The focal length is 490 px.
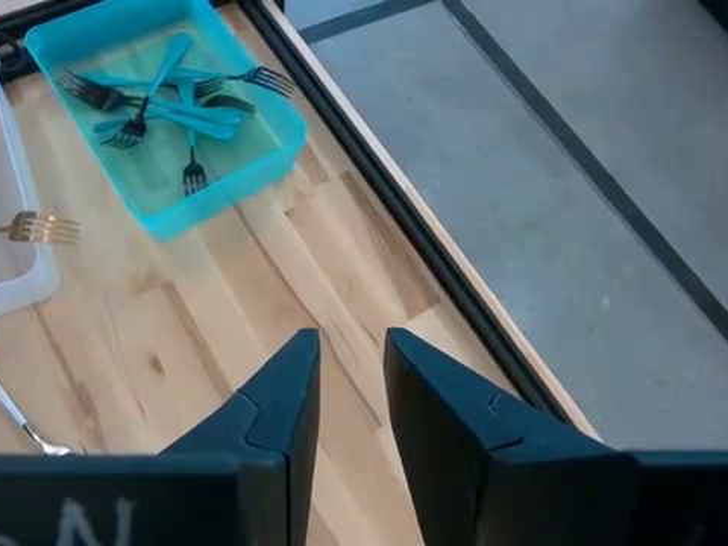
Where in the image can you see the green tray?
(273, 144)

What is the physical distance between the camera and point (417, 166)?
1606 millimetres

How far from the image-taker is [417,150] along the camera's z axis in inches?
64.12

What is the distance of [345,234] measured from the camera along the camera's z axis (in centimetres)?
51.5

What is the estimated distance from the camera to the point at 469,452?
0.068m

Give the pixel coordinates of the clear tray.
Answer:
[2, 137]

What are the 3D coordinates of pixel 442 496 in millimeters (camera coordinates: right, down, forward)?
(12, 35, 78)

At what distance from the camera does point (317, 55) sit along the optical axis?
5.607 ft

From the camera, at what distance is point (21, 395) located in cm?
40.3

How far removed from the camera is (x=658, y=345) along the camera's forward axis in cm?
151.7

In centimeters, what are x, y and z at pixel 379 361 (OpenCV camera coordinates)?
(1.4, 8.4, 47.3)

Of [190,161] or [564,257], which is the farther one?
[564,257]

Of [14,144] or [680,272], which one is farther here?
[680,272]

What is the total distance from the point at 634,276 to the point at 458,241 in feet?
1.811

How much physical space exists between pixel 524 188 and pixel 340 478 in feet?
4.589

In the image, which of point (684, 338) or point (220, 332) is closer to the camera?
point (220, 332)

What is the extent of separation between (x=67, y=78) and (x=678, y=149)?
6.321ft

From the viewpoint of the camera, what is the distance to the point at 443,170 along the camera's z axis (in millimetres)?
1617

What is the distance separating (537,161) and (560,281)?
1.382 ft
